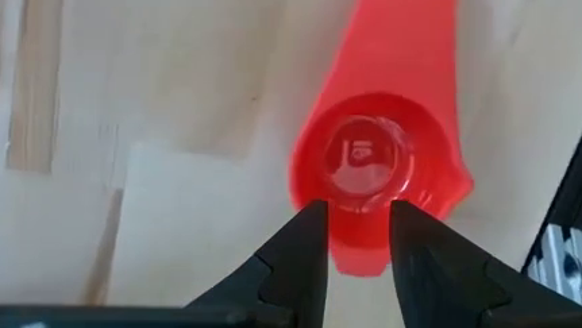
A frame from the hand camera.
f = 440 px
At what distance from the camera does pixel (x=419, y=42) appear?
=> Roughly 6.0 inches.
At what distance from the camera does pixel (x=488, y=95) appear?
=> Roughly 7.1 inches.
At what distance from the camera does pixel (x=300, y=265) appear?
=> Roughly 2.8 inches.
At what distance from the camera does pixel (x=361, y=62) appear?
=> Roughly 6.0 inches.
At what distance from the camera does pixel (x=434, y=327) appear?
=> Roughly 3.0 inches.
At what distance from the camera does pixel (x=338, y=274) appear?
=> Roughly 8.0 inches.
